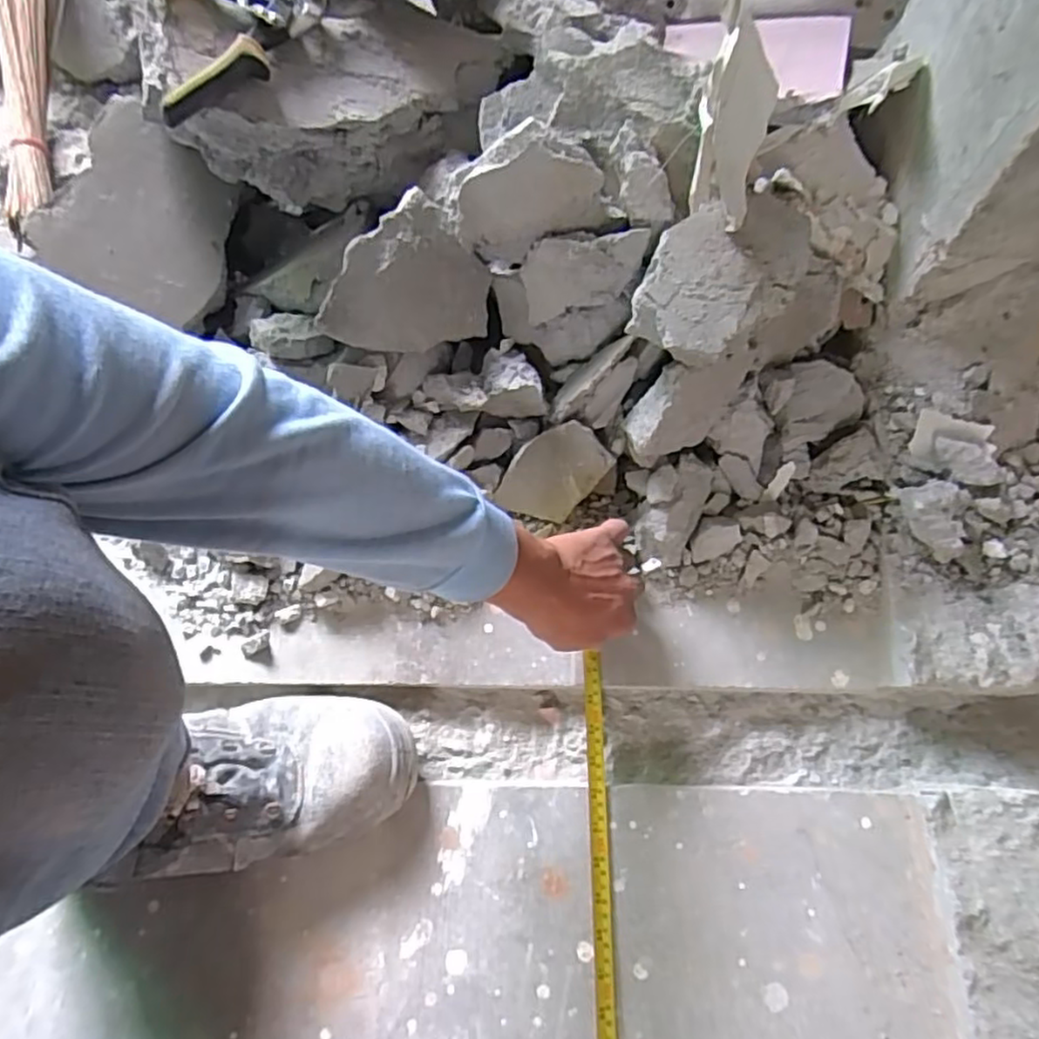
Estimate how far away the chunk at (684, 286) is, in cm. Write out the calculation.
Opposite edges: (720, 210), (655, 345)
True size ≈ 11.9 cm
Size in pixels = √((720 - 655)² + (345 - 210)²) = 150 px
Focal length ≈ 700 px
Depth = focal length × true size / size in pixels = 700 × 11.9 / 150 = 55.5 cm
